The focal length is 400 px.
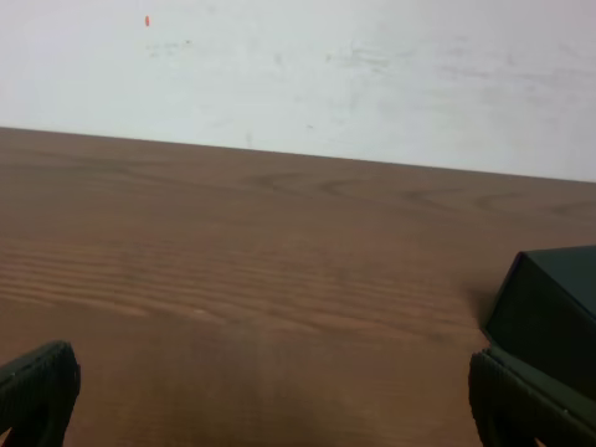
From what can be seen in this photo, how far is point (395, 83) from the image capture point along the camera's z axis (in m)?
0.56

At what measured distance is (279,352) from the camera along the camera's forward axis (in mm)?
301

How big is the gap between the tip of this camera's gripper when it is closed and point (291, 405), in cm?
19.0

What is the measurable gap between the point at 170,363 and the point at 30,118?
0.52 meters

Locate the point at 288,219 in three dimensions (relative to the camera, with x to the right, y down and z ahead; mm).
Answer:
(-11, -5, 460)

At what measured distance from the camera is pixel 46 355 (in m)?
0.08

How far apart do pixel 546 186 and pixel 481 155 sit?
0.10m

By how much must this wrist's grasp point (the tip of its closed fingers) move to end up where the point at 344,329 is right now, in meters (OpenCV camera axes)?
(0.043, 0.051, 0.232)

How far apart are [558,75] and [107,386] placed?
2.079ft

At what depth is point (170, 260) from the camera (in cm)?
37.7

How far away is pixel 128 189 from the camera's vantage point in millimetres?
481

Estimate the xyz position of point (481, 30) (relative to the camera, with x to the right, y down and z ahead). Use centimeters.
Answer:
(23.3, -24.6, 52.4)

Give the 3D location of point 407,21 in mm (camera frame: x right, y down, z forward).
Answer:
(139, -257, 519)

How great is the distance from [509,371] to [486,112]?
573 millimetres

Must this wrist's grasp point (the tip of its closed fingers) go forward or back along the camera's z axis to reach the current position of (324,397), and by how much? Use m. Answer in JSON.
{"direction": "forward", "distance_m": 0.177}

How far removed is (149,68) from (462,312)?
49.7 cm

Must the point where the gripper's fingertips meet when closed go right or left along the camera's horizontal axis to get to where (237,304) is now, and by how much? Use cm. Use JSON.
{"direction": "left", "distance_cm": 4.5}

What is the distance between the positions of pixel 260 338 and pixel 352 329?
7.5 centimetres

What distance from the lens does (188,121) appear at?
591 millimetres

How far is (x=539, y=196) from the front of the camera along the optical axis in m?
0.58

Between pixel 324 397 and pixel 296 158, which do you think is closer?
pixel 324 397

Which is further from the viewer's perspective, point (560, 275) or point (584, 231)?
point (584, 231)

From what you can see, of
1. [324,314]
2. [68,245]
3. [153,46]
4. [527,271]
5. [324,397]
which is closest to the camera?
[324,397]

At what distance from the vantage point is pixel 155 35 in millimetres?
531

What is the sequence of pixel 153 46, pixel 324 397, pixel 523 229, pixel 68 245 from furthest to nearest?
pixel 153 46 → pixel 523 229 → pixel 68 245 → pixel 324 397

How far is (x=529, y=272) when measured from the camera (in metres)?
0.29

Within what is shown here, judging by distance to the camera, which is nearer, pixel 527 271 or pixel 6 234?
pixel 527 271
